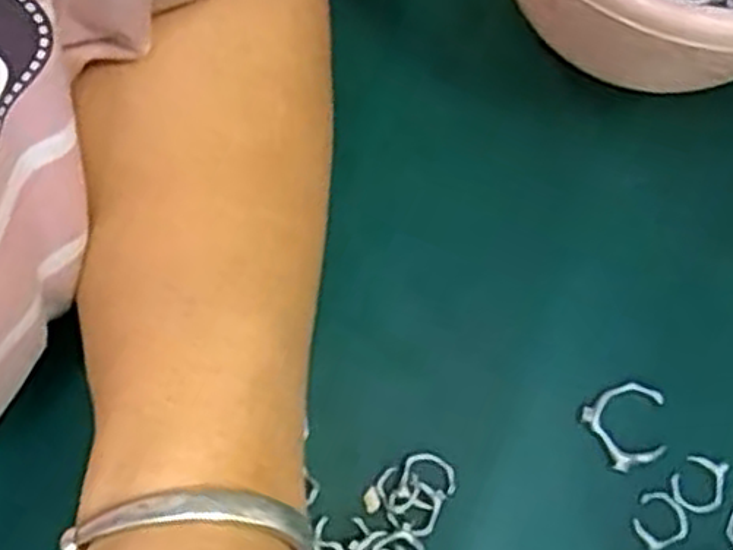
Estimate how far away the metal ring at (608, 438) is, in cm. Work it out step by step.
Edge pixels: (625, 382), (625, 473)
Physical size ≈ 3.0 cm
Apparent size = 473 − 382 = 91 px
Focal length ≈ 930 px
Distance from the camera = focal length × physical size ÷ apparent size = 930 × 3.0 ÷ 91 = 30.7 cm
